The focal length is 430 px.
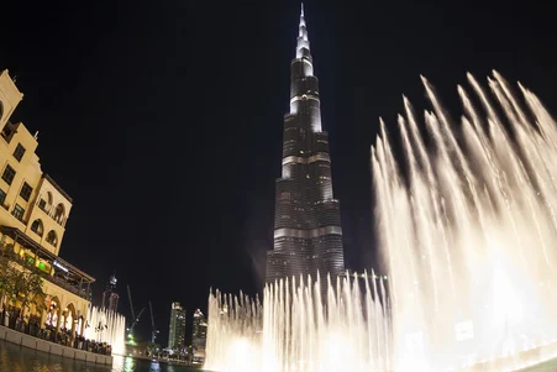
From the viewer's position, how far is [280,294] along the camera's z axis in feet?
237

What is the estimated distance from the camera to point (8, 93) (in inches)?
1863

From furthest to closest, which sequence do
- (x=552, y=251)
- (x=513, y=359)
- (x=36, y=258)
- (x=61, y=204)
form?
1. (x=61, y=204)
2. (x=36, y=258)
3. (x=552, y=251)
4. (x=513, y=359)

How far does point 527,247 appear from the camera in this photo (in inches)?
1914

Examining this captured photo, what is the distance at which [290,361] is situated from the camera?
71951mm

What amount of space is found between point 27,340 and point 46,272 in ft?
84.5

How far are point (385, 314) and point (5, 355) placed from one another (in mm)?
62017

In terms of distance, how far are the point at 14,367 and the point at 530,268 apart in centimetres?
5469

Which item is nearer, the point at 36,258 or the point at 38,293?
the point at 38,293

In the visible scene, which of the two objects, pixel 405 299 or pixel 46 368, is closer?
pixel 46 368

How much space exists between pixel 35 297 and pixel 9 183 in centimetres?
1591

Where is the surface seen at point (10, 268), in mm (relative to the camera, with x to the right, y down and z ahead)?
(-23926, 7485, 40162)

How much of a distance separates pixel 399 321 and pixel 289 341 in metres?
38.5

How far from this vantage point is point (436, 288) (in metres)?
47.3

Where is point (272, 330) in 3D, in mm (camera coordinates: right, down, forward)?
(-865, 24632, 72371)

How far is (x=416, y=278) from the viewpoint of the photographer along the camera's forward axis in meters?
41.8

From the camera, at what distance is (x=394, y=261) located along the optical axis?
4252 cm

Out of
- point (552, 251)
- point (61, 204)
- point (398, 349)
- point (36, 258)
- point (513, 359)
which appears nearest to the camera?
point (513, 359)

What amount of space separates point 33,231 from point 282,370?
4254 cm

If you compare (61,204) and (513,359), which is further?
(61,204)

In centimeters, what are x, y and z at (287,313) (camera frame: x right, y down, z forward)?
(172, 2258, 7523)

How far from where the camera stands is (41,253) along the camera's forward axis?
53459mm

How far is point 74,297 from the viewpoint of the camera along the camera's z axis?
59.7m
